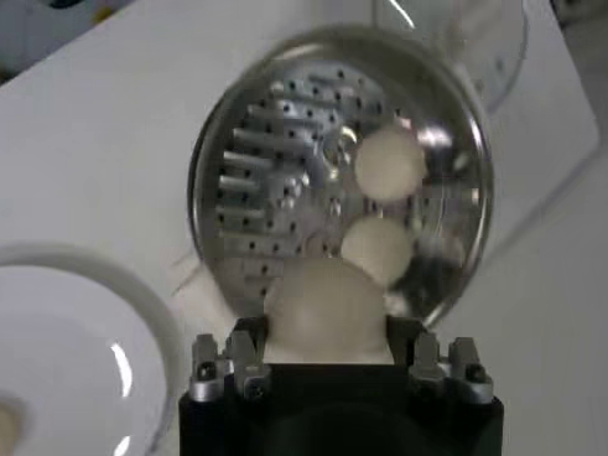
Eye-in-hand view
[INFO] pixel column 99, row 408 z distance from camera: 50.6 centimetres
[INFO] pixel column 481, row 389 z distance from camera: 14.4 centimetres
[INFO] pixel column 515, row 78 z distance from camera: 66.3 centimetres
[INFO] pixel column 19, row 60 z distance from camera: 83.5 centimetres
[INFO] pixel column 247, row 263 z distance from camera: 40.7 centimetres
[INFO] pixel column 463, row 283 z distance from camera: 40.1 centimetres
